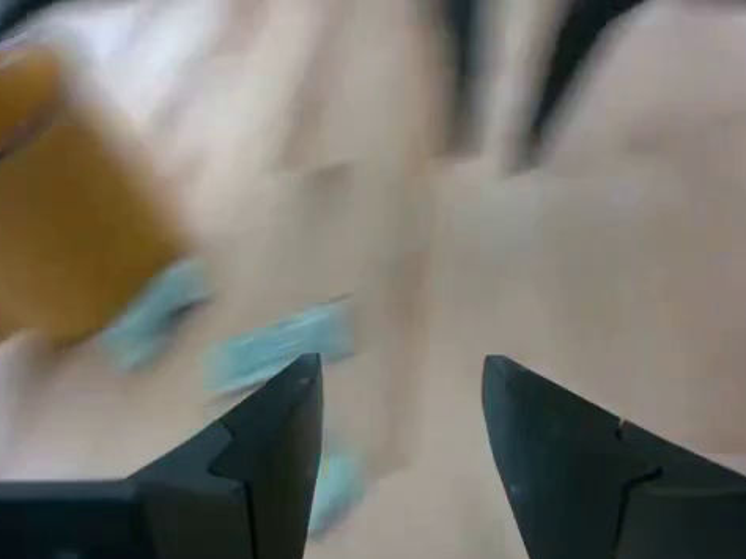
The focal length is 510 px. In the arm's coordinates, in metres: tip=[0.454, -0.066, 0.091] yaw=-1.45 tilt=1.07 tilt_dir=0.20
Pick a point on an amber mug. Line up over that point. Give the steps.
Amber mug: pixel (0, 205)
Going straight down, the gripper lands at: (424, 499)
Offset right in the image ≈ -0.137 m
Offset up in the image ≈ 0.080 m
Image right, in the arm's axes = (cos(yaw), sin(yaw)) = (cos(-1.45), sin(-1.45)) = (0.121, -0.993)
Image up, in the arm's axes = (-sin(yaw), cos(yaw)) = (0.993, 0.121)
Move = offset right × image right + offset up × image up = -0.137 × (0.121, -0.993) + 0.080 × (0.993, 0.121) = (0.063, 0.146) m
Target = tip + move = (0.454, -0.066) + (0.063, 0.146) = (0.517, 0.080) m
Length of the move = √(0.063² + 0.146²) = 0.159 m
Lined up before moving (within 0.02 m)? 0.159 ≥ 0.02, so no
